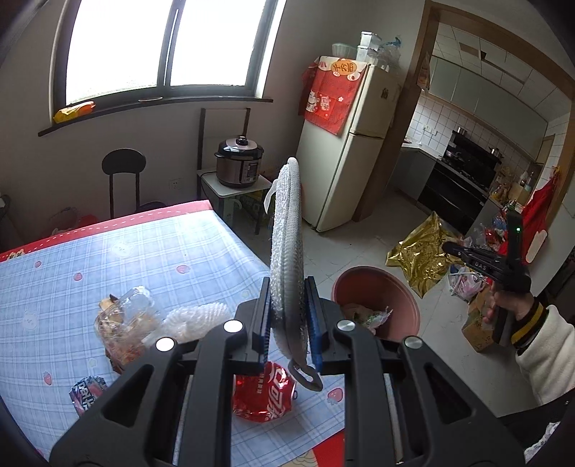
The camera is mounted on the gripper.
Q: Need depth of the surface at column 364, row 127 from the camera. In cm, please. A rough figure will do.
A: I'd estimate 133 centimetres.
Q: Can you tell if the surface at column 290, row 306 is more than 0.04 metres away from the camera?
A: Yes.
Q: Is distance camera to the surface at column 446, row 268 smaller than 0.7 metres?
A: Yes.
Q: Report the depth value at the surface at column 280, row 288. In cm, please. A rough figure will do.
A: 10 centimetres from the camera.
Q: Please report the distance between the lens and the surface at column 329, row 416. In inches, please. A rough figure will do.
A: 10 inches, roughly.
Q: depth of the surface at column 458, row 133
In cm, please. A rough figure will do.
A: The surface at column 458, row 133 sits about 232 centimetres away.
